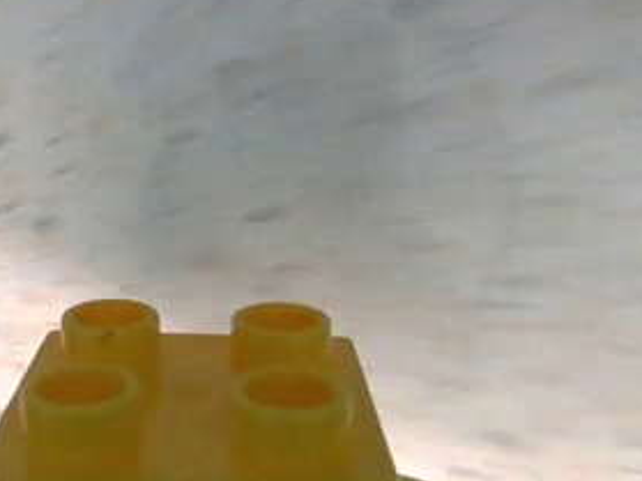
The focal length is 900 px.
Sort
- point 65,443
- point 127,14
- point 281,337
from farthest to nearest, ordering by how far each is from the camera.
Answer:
point 127,14 → point 281,337 → point 65,443

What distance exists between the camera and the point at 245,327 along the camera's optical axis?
0.277 feet

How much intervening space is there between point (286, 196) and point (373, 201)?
0.01m

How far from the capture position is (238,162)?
14.0 cm

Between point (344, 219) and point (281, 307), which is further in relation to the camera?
point (344, 219)

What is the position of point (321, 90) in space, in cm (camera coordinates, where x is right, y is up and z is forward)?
(0.0, 2.3, 13.9)

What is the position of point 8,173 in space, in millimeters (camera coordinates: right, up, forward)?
(-50, 11, 140)

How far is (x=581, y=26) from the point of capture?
13.8 cm

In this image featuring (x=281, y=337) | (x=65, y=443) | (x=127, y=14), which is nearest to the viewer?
(x=65, y=443)

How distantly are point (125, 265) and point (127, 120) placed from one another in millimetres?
23

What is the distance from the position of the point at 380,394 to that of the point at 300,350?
0.217 ft

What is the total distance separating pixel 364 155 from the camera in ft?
0.46

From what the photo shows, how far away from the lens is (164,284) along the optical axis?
14.3 centimetres

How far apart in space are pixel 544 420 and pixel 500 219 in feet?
0.11

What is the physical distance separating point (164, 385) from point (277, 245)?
0.217ft

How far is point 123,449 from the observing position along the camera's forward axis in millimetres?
64

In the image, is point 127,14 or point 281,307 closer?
point 281,307

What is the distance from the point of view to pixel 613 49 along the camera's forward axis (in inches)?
5.46

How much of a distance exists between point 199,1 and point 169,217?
0.03 metres

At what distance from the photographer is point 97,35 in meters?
0.14

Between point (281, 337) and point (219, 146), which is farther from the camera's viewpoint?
point (219, 146)

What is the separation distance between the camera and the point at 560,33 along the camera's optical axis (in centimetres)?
13.8

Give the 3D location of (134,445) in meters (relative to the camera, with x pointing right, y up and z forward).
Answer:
(-0.014, -0.015, 0.065)
